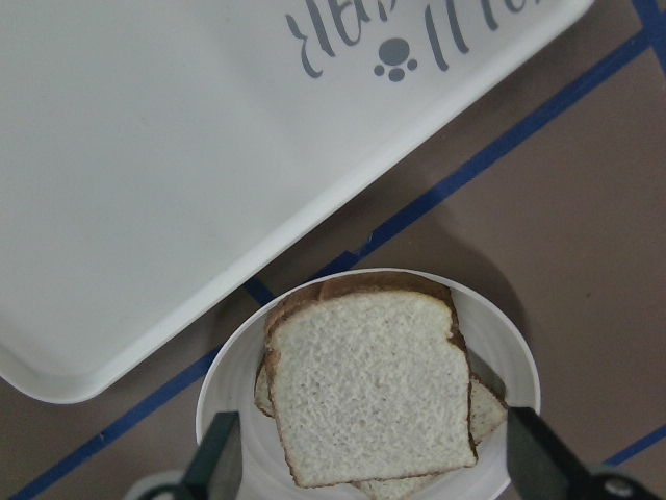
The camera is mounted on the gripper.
Distance from the end of the fingers to the bread at (368,367), please.
=> 8.4 cm
what's the forward distance to the plate at (497,348) from the fingertips along the approach axis
=> 12.2 cm
Which way is the plate at (497,348) from the fingertips, left or right, and how far?
=> Right 8.2 cm
